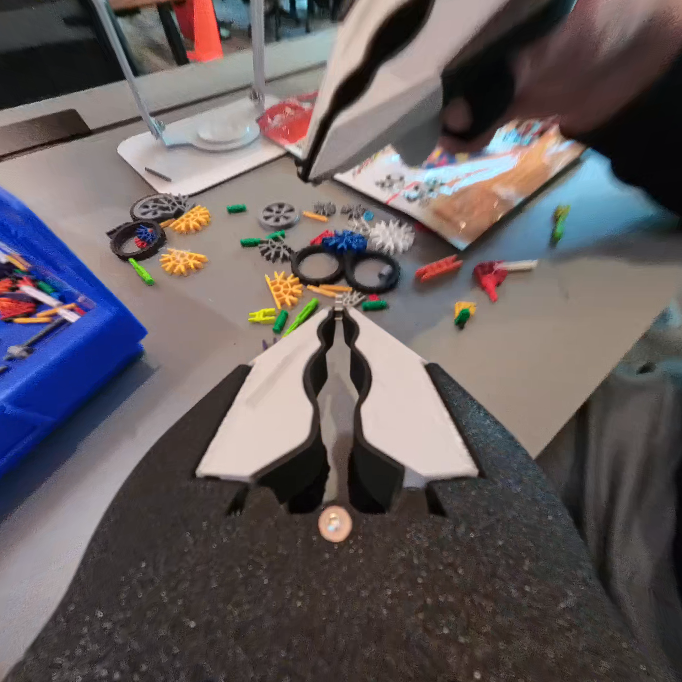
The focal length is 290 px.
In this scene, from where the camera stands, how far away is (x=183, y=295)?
0.736 feet

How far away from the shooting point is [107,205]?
0.29 metres

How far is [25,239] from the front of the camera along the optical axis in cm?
15.0

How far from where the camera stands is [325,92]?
12.6cm

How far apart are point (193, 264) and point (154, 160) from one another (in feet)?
0.64

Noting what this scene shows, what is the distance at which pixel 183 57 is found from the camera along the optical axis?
1.49m

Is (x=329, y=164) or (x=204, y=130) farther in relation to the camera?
(x=204, y=130)

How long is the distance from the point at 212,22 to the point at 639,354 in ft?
12.23

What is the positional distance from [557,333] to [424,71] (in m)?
0.18

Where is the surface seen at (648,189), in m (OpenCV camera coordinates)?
(0.231, -0.114, 0.215)

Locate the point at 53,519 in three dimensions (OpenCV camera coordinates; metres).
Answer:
(-0.148, 0.091, 0.147)

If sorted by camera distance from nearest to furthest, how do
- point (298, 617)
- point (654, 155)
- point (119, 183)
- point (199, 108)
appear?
point (298, 617) → point (654, 155) → point (119, 183) → point (199, 108)

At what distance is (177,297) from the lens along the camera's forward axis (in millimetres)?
224

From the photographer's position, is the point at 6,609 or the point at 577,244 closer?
the point at 6,609

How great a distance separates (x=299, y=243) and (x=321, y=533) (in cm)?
23.9

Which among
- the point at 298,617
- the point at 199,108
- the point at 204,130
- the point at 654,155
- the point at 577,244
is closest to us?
the point at 298,617

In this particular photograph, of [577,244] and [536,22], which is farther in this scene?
[577,244]

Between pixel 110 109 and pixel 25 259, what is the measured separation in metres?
0.36

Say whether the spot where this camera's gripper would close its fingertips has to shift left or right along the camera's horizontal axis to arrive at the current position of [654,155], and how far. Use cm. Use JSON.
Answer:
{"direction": "right", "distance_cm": 21.0}

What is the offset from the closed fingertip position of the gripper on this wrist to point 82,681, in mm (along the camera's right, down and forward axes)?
(-33, 58, -116)

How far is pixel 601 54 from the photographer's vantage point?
0.469 feet

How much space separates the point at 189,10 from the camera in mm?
2715

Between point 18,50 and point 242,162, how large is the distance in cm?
122.9

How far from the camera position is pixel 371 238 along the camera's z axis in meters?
0.25

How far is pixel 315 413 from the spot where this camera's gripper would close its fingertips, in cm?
8.2

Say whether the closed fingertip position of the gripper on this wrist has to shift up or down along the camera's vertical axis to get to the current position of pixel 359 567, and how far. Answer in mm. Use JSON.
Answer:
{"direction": "down", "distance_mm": 52}

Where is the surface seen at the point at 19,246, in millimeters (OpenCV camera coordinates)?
(-196, -57, 174)
